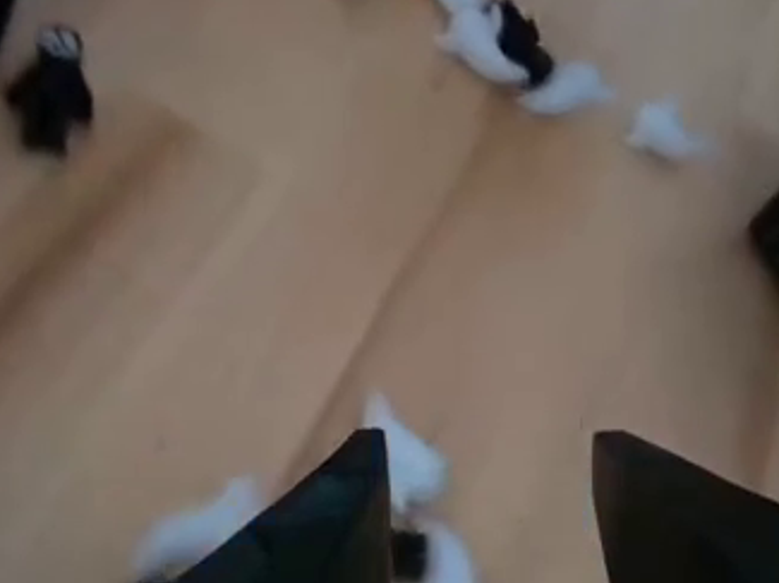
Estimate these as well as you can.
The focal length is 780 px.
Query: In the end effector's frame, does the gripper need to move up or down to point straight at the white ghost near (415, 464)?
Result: down
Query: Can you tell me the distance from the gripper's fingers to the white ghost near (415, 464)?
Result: 97 millimeters
